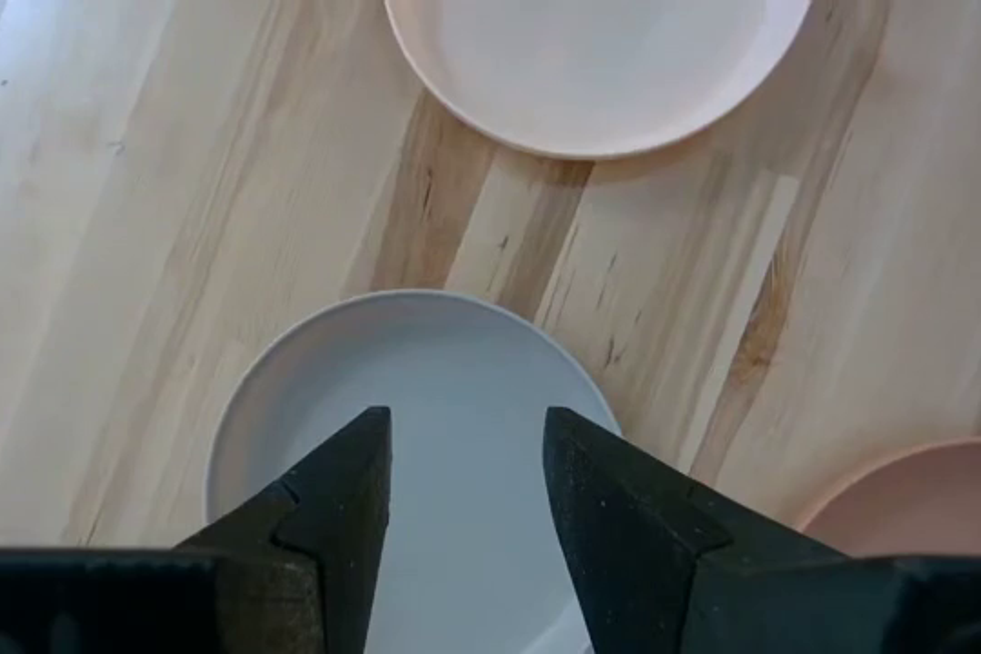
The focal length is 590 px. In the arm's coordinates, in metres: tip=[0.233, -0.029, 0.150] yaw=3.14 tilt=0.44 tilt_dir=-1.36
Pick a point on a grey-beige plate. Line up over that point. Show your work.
Grey-beige plate: pixel (424, 353)
Going straight down, the gripper lands at: (481, 403)
Gap right in the image: about -0.026 m
Gap up in the image: about 0.023 m
Image right, in the arm's axes = (cos(yaw), sin(yaw)) = (cos(3.14), sin(3.14)) = (-1.000, 0.002)
Image up, in the arm's axes = (-sin(yaw), cos(yaw)) = (-0.002, -1.000)
Move = gap right * image right + gap up * image up = -0.026 * (-1.000, 0.002) + 0.023 * (-0.002, -1.000) = (0.026, -0.023) m
Target = tip + move = (0.233, -0.029) + (0.026, -0.023) = (0.259, -0.052) m
Distance to move = sqrt(0.026^2 + (-0.023)^2) = 0.035 m
Lined up before the move (within 0.02 m)? 0.035 >= 0.02, so no
